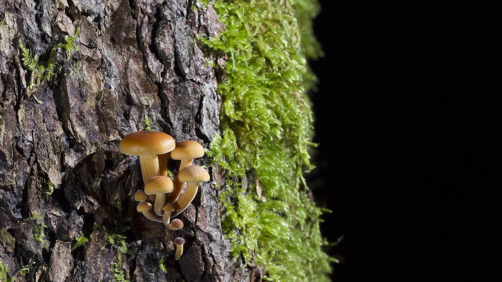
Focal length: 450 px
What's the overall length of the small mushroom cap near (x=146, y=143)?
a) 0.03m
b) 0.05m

a

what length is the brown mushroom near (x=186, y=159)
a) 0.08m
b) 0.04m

b

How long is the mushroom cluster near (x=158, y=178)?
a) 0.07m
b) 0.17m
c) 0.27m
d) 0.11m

a

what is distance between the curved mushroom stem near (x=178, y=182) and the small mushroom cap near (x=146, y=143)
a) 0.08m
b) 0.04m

b

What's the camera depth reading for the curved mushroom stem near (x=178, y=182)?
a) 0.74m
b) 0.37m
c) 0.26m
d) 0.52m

c

